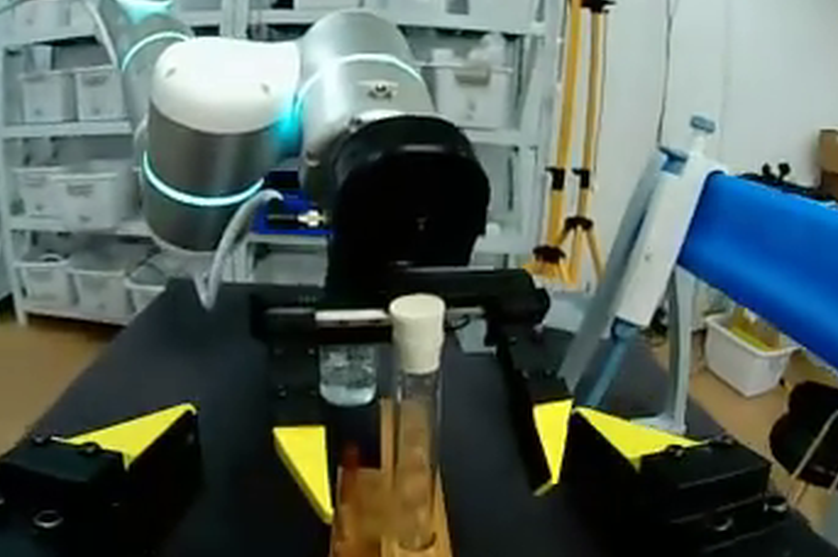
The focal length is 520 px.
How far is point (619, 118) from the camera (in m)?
2.351
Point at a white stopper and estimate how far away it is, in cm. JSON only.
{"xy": [416, 316], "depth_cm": 18.1}
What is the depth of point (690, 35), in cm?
225.4
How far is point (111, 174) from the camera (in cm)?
181.7
